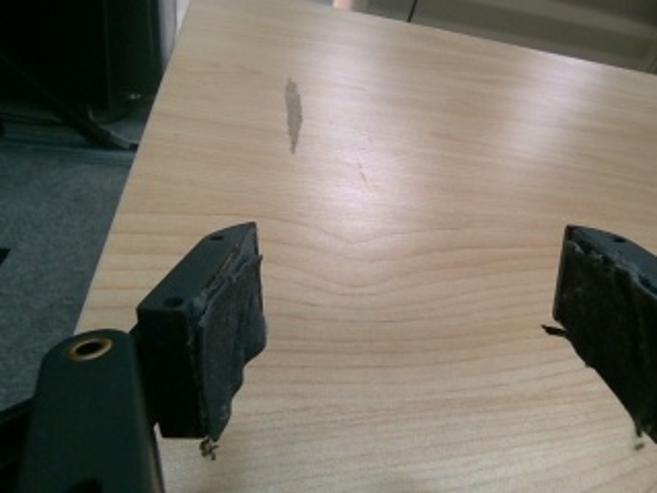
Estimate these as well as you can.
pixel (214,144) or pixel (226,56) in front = pixel (214,144)
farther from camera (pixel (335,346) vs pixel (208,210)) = pixel (208,210)
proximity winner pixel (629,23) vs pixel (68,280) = pixel (68,280)
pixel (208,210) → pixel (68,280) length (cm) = 80.2
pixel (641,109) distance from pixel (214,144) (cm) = 42.2
